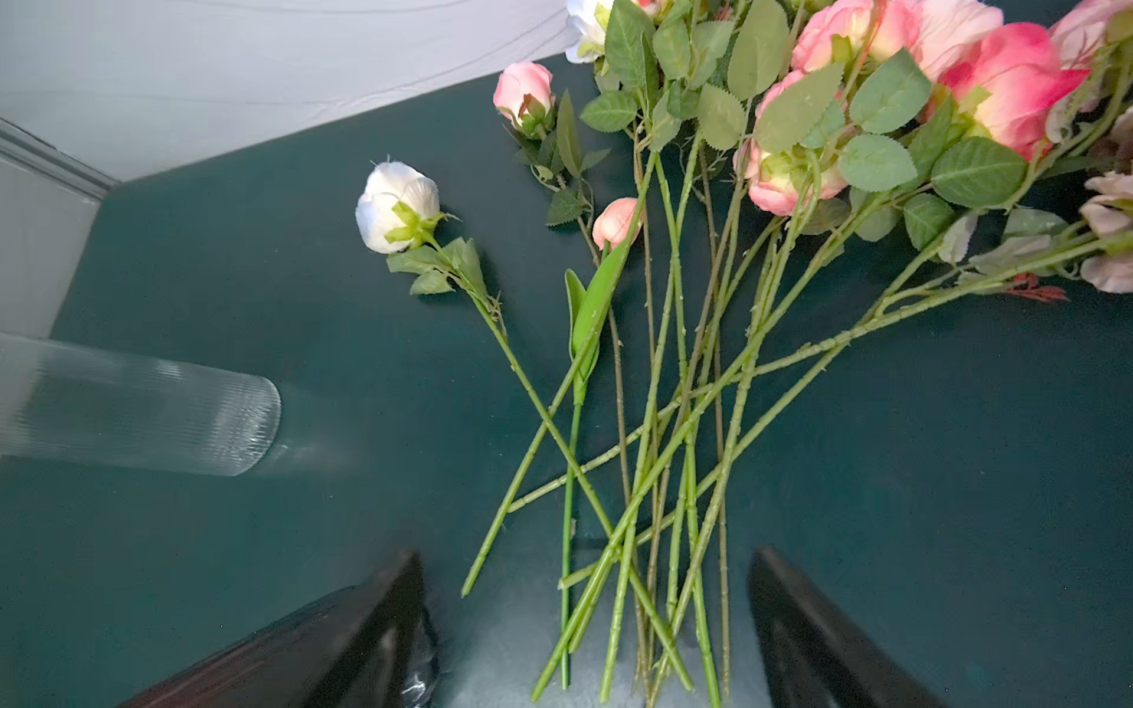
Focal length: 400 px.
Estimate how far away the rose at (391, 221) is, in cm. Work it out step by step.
Actual size ≈ 7.5 cm
Opposite edges: (377, 251), (417, 171)
Apparent size = √((417 - 377)² + (251 - 171)²) = 89 px
Depth = focal length · actual size / apparent size = 400 · 7.5 / 89 = 33.7 cm
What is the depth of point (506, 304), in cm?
34.2
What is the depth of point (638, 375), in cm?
29.3
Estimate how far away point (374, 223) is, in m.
0.342
